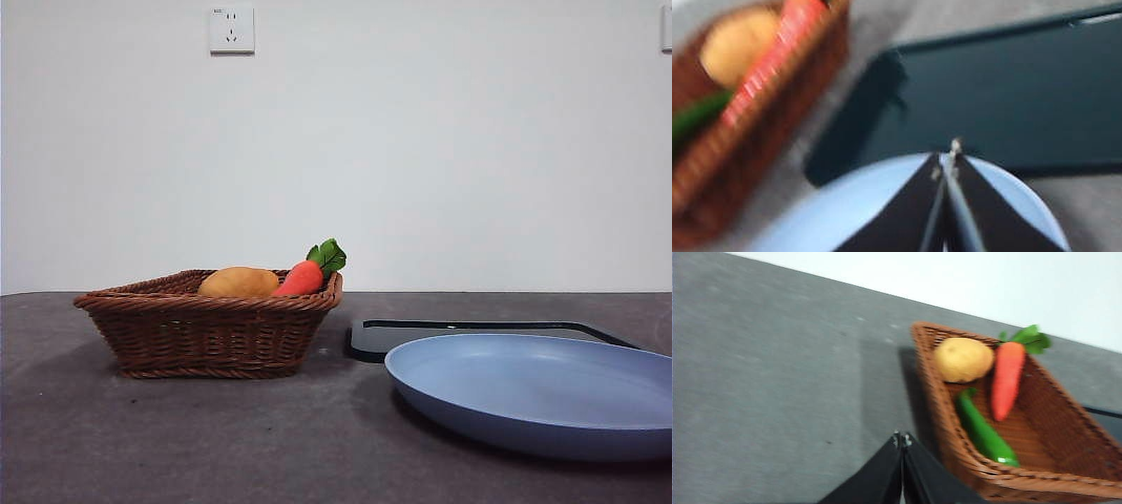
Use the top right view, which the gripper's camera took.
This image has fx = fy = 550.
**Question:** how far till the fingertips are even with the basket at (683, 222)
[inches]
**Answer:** Looks like 6.8 in.

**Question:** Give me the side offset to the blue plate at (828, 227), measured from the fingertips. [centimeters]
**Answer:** 7.0 cm to the left, more or less.

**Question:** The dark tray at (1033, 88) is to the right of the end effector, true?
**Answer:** yes

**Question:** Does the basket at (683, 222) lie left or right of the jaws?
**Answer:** It's left for the basket at (683, 222).

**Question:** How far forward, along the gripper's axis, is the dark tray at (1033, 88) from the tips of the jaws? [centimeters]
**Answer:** Estimated 22.8 cm.

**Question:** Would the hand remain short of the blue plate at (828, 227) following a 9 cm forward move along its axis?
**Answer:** yes

